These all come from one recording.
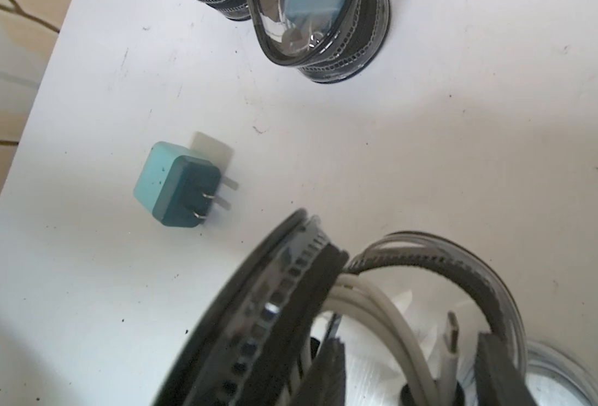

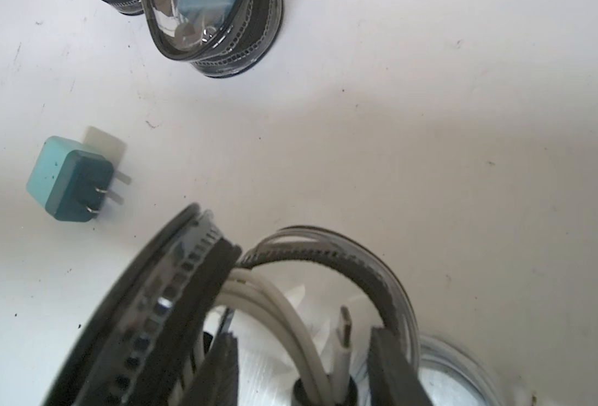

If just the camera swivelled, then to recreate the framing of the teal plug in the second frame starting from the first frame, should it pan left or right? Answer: right
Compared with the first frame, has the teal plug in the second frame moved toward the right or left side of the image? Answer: left
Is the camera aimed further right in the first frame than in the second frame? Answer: no
